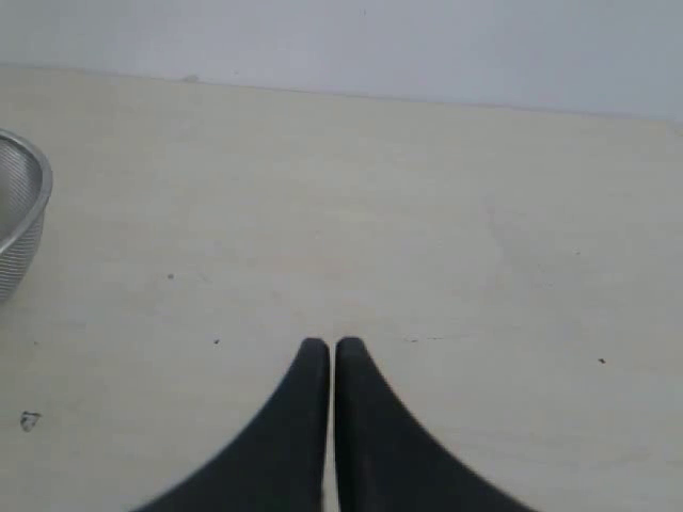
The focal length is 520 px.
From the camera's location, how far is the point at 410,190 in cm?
47.6

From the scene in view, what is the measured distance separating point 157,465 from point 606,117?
1.990 feet

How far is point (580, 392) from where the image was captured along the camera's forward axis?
304 mm

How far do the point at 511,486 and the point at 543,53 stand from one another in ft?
1.634

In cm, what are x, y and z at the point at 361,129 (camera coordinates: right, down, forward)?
(2.4, -11.3, 57.7)

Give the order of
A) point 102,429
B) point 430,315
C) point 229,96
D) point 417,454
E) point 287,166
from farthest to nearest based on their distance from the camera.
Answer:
1. point 229,96
2. point 287,166
3. point 430,315
4. point 102,429
5. point 417,454

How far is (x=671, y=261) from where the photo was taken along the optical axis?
408 millimetres

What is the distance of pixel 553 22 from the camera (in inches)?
22.90

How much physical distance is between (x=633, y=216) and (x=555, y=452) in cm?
26.7

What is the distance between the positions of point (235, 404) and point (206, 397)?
0.055 feet

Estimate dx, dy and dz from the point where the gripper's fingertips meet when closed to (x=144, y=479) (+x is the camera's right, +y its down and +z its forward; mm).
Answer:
(-92, 85, 131)

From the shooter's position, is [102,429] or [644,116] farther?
[644,116]

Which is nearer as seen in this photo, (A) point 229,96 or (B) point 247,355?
(B) point 247,355

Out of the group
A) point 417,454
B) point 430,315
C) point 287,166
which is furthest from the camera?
point 287,166

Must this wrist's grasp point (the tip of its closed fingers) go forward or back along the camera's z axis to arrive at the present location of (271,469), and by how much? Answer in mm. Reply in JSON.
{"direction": "back", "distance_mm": 51}

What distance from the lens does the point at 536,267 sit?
39.5cm

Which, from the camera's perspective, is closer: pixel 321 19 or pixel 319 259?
pixel 319 259

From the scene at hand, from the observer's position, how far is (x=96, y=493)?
0.245 metres

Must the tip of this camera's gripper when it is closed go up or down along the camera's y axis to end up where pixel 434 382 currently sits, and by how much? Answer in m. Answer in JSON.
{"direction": "down", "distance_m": 0.054}

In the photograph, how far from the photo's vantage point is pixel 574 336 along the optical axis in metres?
0.339

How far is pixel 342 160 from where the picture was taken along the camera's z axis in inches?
20.31

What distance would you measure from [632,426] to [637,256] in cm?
16.8

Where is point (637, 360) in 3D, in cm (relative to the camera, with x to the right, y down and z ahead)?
(18.2, 7.8, 32.5)

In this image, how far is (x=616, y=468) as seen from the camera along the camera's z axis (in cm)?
26.7

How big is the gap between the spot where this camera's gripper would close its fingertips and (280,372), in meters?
0.194

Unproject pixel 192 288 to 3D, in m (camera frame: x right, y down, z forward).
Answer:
(-0.100, 0.038, 0.357)

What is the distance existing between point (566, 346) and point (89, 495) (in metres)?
0.276
